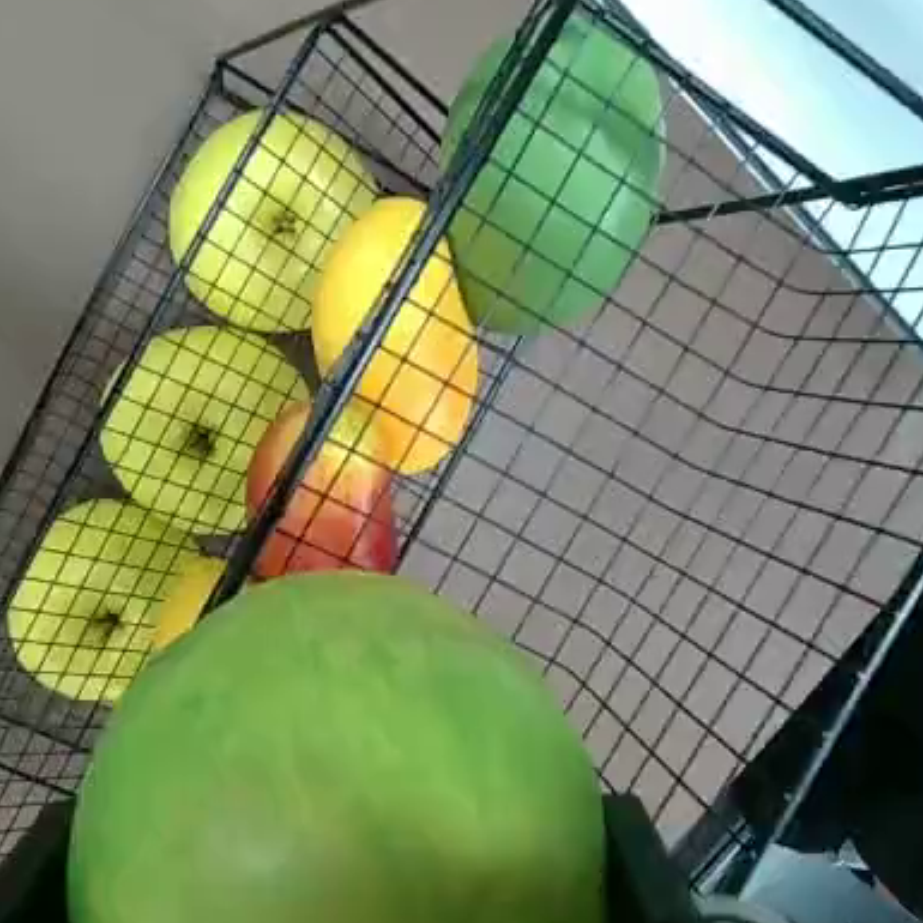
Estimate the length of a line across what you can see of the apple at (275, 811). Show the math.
Real size: about 7.2 cm
Edges: (75, 811), (602, 811)
Size in the image = 602 - 75 = 527 px
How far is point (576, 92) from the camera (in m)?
0.29
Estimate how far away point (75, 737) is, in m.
0.58
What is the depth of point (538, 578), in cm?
62.3
